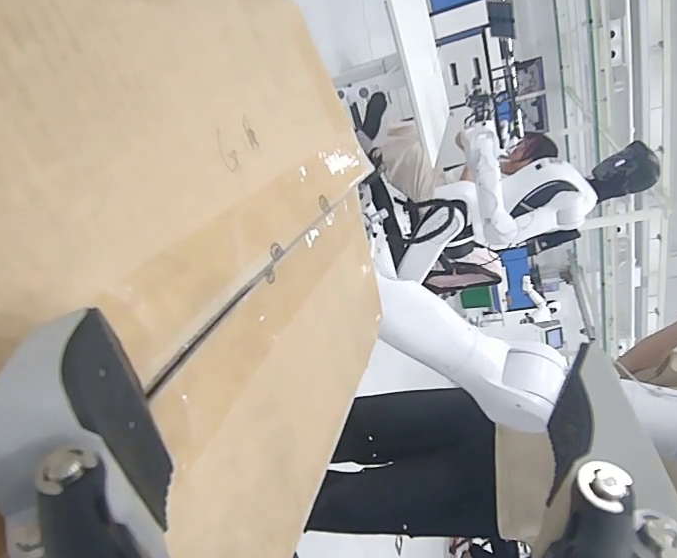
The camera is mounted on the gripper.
Q1. What is the depth value of the spot at pixel (104,99)? Roughly is fine.
A1. around 14 cm

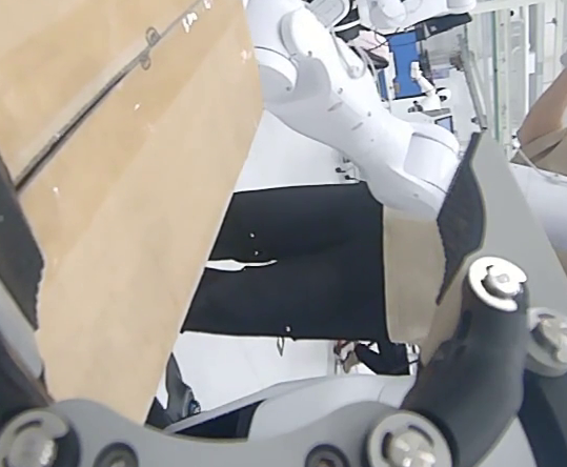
Q2. What is the depth value of the spot at pixel (236,359)? Roughly is fine.
A2. around 260 cm

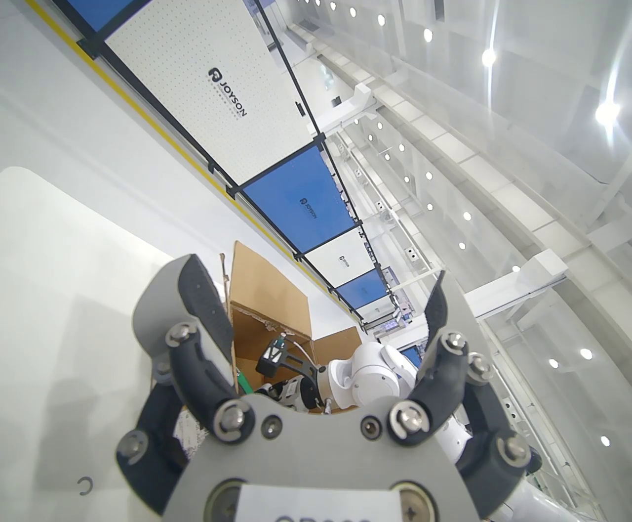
Q3. What is the depth value of the spot at pixel (411,82)? Roughly is fine.
A3. around 582 cm

